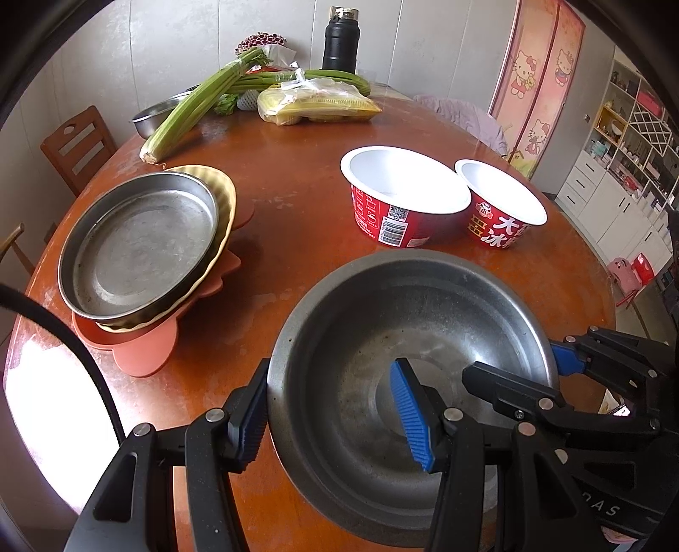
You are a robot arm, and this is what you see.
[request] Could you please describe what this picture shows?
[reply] Black robotic grippers with blue pads are around a large metal bowl on a reddish-brown table, with red and white tubs, stacked round pans, green vegetables, a yellow bagged item and a black bottle also on it.
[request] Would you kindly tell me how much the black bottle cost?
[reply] Sorry, the photo can't tell me that.
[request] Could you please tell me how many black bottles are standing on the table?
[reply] Just one.
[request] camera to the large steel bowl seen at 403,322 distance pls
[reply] Approx. 15.2 centimetres.
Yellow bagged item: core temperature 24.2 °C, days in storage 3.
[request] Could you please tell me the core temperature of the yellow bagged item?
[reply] It is 24.2 °C.
